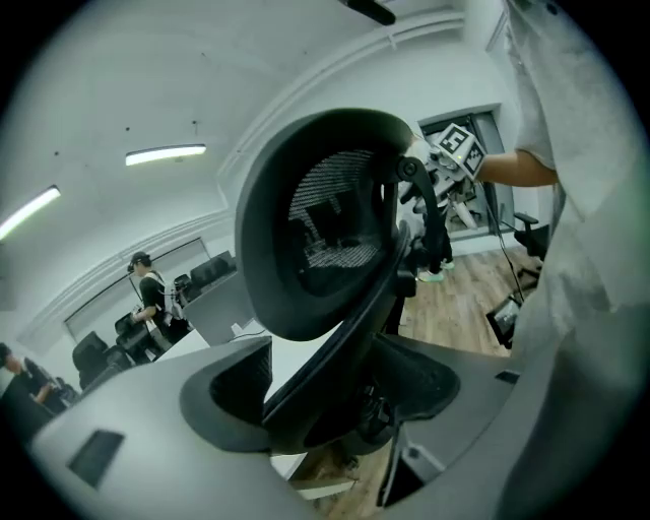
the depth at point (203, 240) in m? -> Its depth is about 3.08 meters.
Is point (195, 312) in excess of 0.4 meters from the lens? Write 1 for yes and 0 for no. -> 1
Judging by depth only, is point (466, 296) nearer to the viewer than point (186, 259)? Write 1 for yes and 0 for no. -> 1
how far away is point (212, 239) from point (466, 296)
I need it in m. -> approx 4.66 meters
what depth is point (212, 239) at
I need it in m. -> Around 3.24 meters.
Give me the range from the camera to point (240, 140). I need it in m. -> It's about 2.17 meters away.
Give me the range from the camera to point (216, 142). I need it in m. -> Roughly 2.24 meters.
